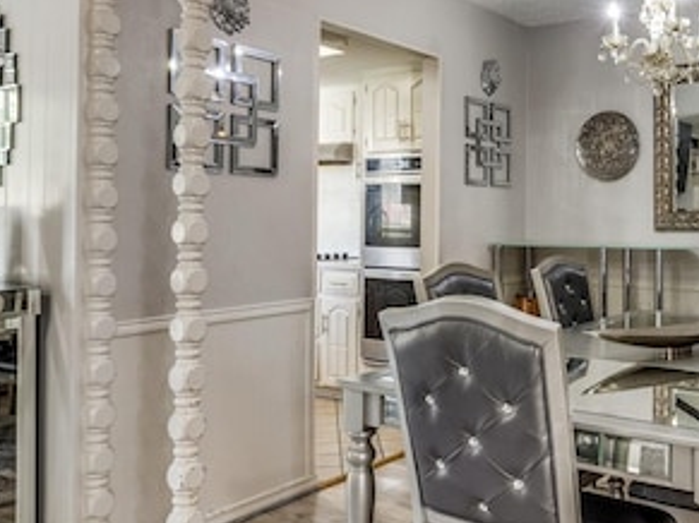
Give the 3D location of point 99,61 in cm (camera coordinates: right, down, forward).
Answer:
(-82, -68, 276)

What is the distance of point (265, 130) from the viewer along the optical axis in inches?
135

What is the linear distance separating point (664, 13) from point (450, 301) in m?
1.98

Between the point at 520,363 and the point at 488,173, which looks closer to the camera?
the point at 520,363

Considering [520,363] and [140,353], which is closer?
[520,363]

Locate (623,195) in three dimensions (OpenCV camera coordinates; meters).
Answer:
(1.74, -0.42, 4.65)

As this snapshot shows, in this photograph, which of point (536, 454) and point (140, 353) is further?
point (140, 353)

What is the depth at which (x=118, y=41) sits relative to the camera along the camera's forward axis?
2917 millimetres

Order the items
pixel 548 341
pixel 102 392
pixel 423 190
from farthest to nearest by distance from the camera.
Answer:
pixel 423 190
pixel 102 392
pixel 548 341

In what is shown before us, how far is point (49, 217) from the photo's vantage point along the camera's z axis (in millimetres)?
2885

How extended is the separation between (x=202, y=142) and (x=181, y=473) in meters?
1.03

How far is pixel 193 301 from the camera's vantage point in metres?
2.51

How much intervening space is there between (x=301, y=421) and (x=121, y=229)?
4.13ft

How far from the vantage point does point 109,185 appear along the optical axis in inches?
109

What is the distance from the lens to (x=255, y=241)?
3.42m

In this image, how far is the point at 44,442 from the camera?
2.93 metres

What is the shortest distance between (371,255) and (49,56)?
2733 mm

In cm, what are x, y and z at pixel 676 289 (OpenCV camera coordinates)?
(198, 17, 439)

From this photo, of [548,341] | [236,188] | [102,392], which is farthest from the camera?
[236,188]

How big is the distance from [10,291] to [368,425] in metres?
1.38

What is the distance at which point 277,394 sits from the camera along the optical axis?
3.54 metres

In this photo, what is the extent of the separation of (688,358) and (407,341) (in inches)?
48.3

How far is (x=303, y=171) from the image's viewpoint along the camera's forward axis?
11.8ft
